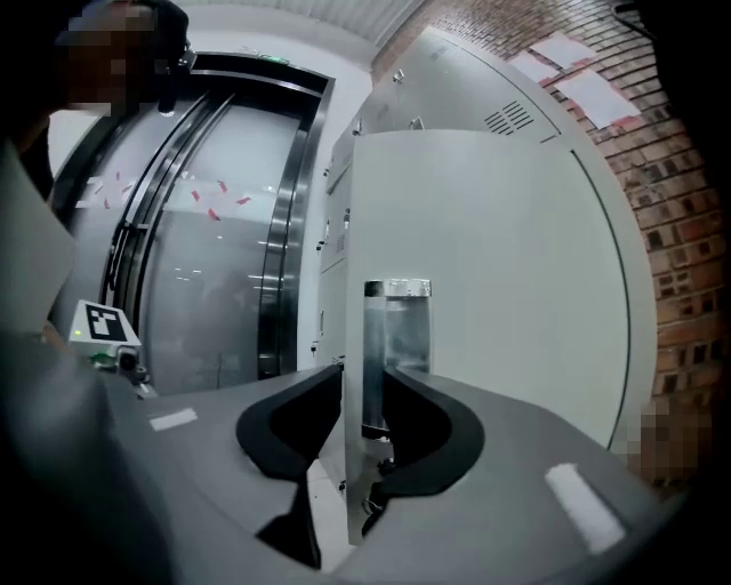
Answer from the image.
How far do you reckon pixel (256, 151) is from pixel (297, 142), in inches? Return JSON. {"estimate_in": 11.9}
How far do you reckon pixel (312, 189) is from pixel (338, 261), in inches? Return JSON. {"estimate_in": 21.3}
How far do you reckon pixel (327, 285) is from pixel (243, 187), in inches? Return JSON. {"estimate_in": 33.5}
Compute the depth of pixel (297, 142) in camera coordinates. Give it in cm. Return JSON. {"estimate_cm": 98.7}
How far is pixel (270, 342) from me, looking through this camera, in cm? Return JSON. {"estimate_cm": 79.3}
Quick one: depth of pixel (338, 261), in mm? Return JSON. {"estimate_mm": 632}
